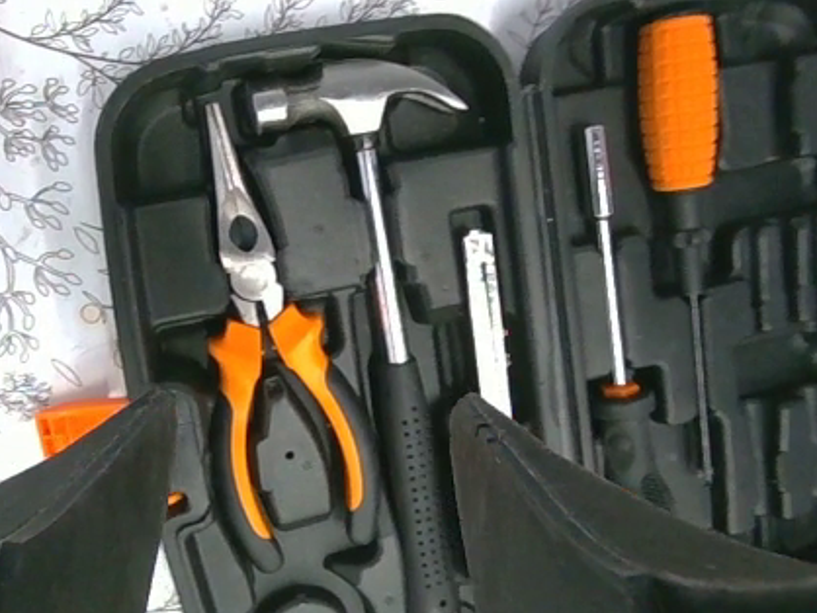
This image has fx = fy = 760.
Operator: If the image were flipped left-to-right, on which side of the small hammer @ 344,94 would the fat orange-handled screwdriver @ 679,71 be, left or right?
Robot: left
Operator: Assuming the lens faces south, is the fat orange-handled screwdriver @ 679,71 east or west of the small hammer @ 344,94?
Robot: west
